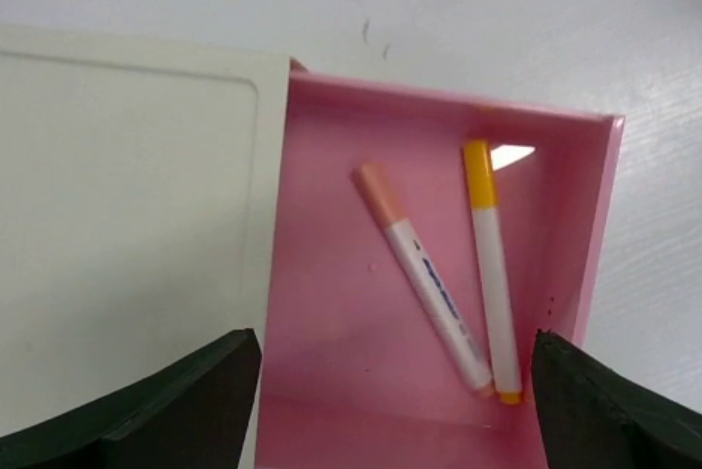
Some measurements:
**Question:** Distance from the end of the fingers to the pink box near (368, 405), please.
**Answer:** About 146 millimeters.

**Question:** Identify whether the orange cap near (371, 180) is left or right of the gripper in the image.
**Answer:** Left.

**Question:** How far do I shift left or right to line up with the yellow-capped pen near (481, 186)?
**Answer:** Right by 37 millimeters.

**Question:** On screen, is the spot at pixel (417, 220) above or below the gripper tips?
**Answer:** Above.

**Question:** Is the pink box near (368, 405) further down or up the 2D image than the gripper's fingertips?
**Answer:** Down.

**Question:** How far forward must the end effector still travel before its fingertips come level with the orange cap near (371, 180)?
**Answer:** About 123 millimeters.

